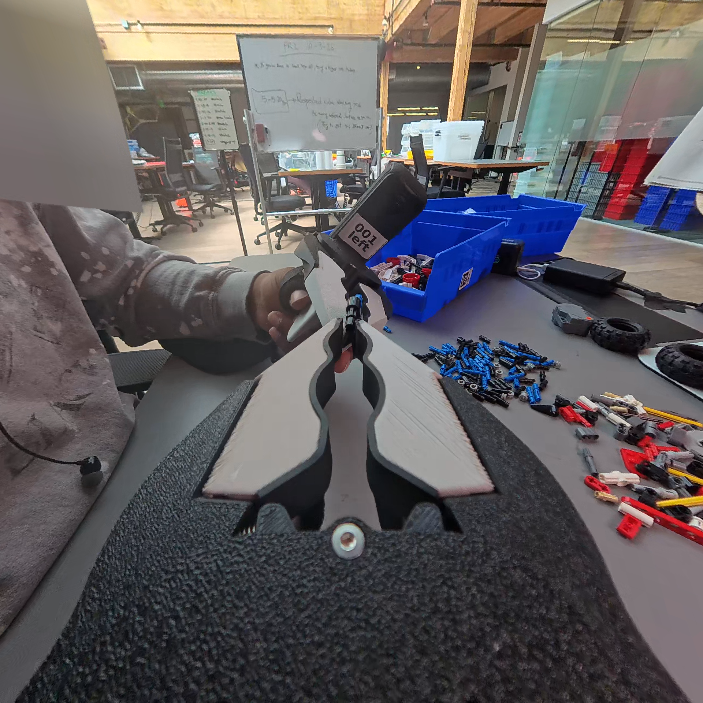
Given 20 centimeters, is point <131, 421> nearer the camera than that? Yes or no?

no

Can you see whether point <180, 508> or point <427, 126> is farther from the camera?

point <427, 126>

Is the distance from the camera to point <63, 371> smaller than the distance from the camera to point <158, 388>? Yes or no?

yes

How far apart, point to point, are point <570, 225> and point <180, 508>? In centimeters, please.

approximately 84.2 centimeters

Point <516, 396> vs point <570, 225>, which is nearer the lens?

point <516, 396>

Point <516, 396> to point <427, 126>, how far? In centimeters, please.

approximately 536.5 centimeters

